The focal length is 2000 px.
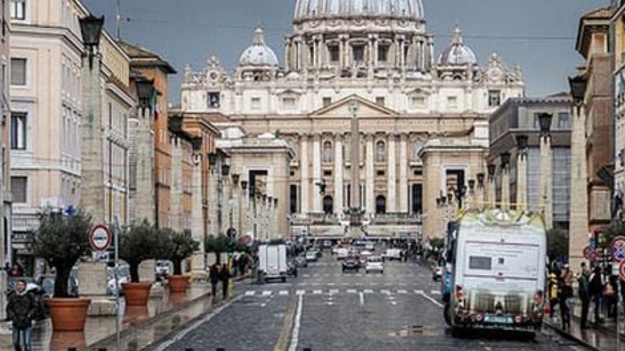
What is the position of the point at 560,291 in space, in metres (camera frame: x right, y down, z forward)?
(6.13, 2.88, 49.36)

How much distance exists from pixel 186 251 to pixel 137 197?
3.77 metres

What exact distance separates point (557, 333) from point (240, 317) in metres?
12.5

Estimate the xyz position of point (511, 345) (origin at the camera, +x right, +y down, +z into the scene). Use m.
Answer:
(4.11, 3.51, 41.32)

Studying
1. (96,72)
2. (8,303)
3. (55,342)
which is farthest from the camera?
(96,72)

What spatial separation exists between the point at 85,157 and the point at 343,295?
27035 mm

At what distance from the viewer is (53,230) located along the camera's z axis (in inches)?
1914

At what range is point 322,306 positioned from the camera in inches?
2564

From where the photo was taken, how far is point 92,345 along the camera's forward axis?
127ft

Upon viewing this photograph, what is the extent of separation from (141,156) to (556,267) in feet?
58.2

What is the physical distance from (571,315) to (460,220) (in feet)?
35.3

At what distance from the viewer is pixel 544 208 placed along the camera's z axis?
68.8m

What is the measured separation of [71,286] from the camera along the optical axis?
62.8 metres

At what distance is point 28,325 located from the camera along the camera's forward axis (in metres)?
32.7

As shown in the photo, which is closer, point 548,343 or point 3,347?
point 3,347

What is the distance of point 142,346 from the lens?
130ft

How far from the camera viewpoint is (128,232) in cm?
6052

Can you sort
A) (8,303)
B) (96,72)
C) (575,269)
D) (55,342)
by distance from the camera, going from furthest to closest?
1. (575,269)
2. (96,72)
3. (55,342)
4. (8,303)

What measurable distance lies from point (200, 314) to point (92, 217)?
699cm

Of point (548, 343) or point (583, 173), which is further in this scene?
point (583, 173)

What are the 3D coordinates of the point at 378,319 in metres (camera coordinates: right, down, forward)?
(1.77, 3.87, 53.70)

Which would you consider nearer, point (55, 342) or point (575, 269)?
point (55, 342)

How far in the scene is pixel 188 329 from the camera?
160 ft
